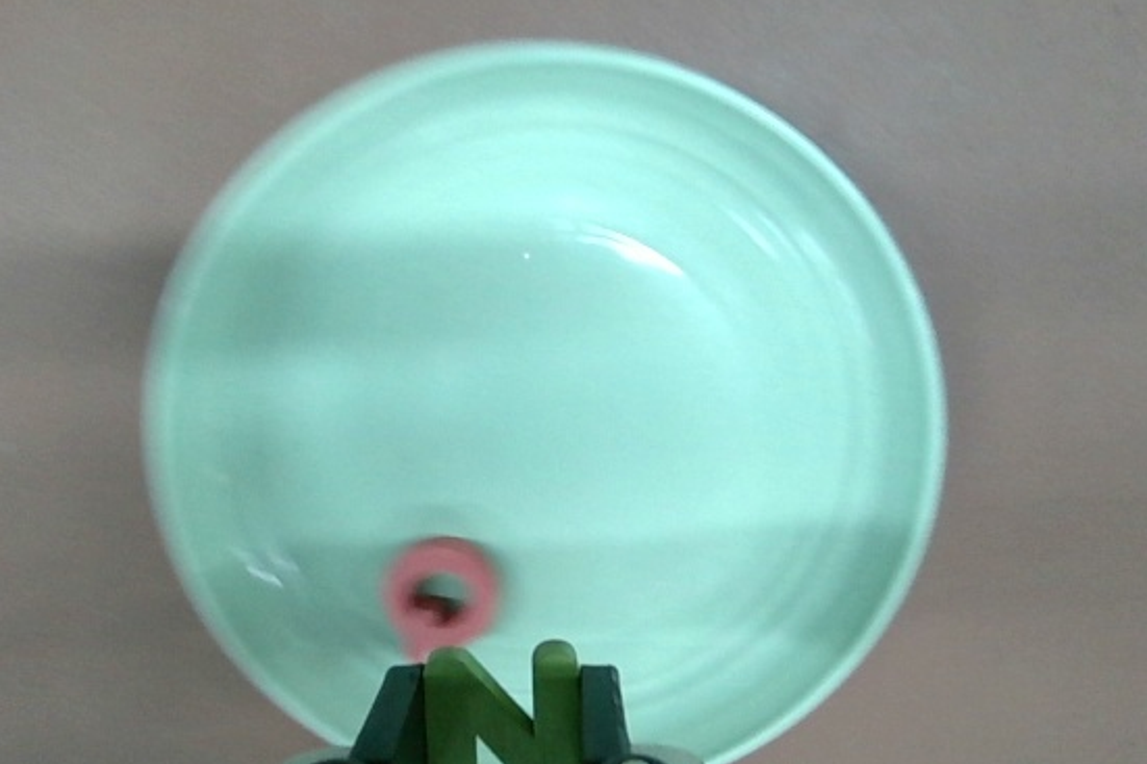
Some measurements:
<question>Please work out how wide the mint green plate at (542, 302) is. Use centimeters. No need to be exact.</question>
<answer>19</answer>
